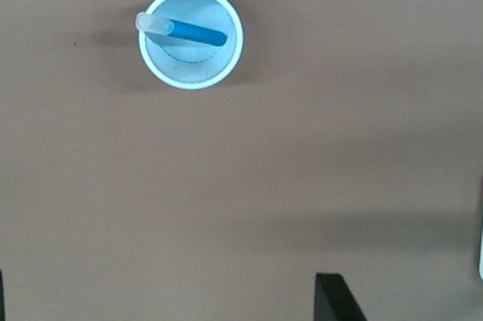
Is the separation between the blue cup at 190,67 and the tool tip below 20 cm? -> no
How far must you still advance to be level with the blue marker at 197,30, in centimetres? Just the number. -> 35.2
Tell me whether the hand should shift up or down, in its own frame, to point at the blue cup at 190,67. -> up
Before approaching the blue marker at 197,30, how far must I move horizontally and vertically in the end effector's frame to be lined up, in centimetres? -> 1.3 to the right / 7.9 up
